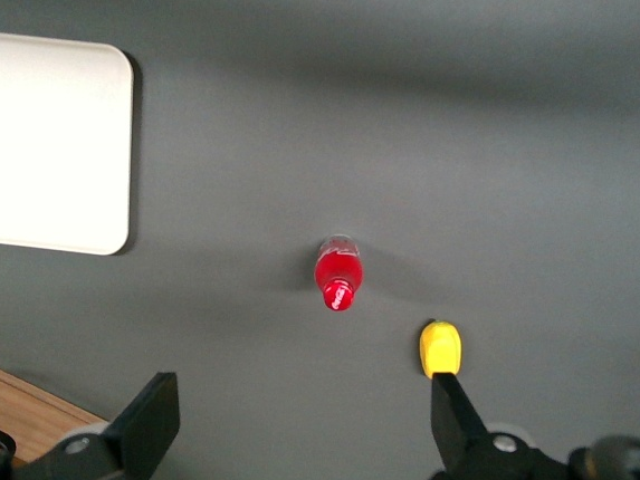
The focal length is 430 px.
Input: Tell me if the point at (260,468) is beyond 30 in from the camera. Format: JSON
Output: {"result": false}
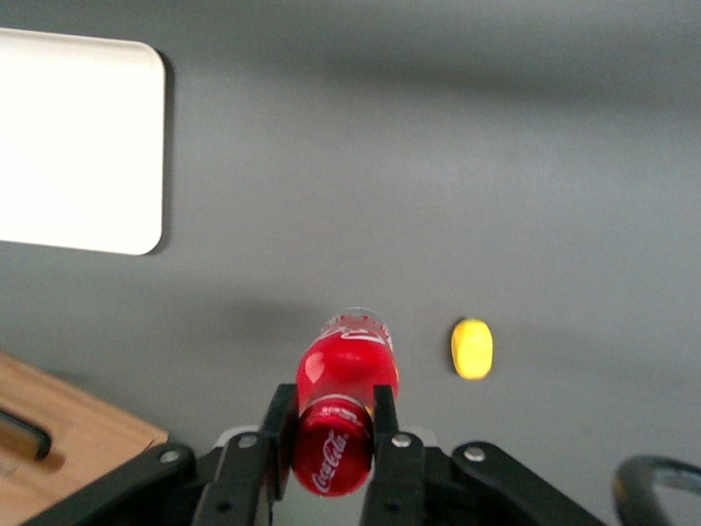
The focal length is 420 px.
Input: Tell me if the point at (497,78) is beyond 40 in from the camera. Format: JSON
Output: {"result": false}
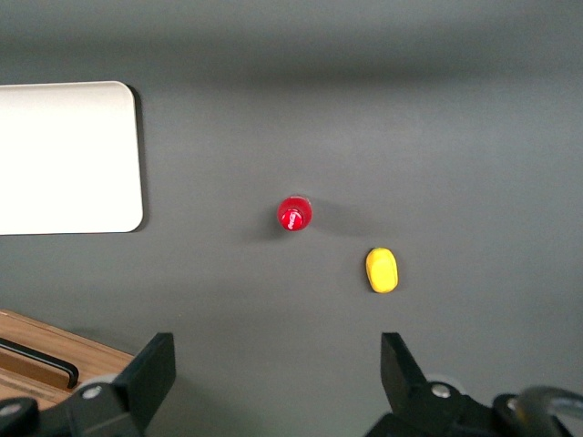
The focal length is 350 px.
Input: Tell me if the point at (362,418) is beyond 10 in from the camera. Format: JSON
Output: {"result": true}
